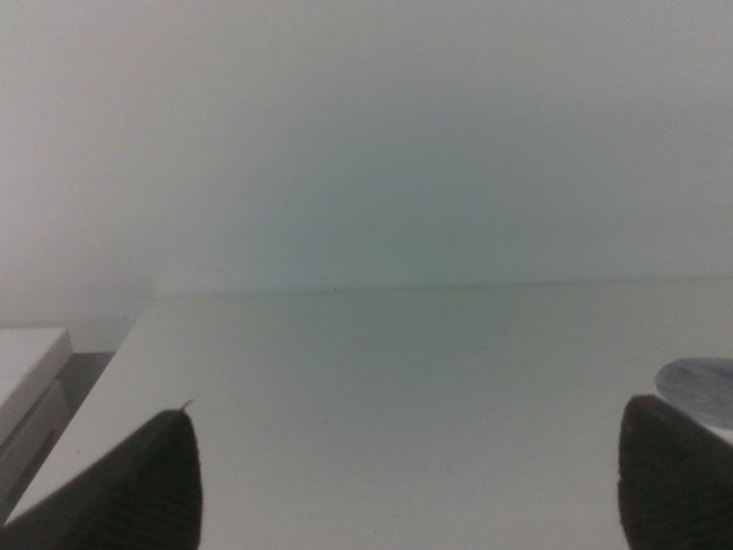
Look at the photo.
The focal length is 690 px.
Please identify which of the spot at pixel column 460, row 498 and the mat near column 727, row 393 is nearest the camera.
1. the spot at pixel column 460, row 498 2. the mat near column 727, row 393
1. the spot at pixel column 460, row 498
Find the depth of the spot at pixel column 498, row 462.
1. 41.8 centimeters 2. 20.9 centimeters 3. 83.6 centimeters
1. 41.8 centimeters
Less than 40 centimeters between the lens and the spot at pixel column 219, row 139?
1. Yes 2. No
2. No
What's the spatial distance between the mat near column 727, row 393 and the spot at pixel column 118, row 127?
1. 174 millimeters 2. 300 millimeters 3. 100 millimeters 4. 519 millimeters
4. 519 millimeters
